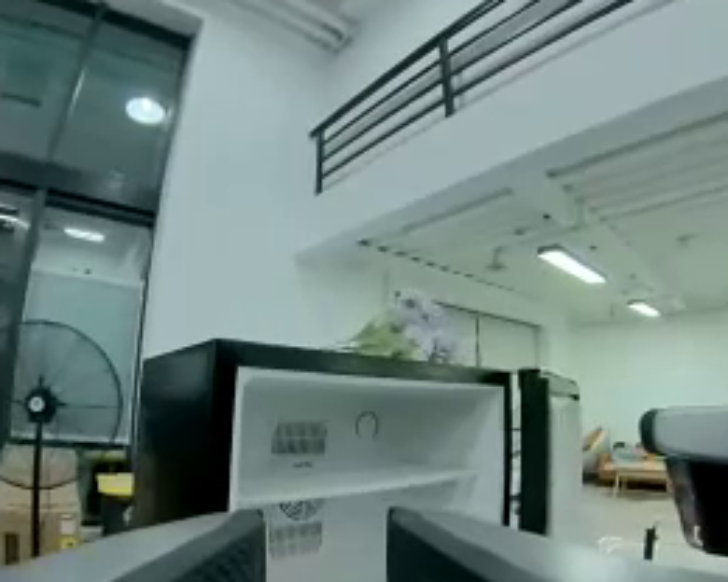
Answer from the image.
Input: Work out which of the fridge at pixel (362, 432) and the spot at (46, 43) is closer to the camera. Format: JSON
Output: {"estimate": "fridge at pixel (362, 432)"}
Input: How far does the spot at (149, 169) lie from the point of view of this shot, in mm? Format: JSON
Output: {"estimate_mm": 3244}
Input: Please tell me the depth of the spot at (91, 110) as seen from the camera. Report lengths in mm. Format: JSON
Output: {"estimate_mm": 2993}
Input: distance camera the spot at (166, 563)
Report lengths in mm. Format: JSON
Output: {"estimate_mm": 72}
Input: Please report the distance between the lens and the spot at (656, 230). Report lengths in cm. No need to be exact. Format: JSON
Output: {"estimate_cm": 300}
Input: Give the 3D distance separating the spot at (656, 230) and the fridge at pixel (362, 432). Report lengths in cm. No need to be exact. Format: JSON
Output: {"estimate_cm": 335}
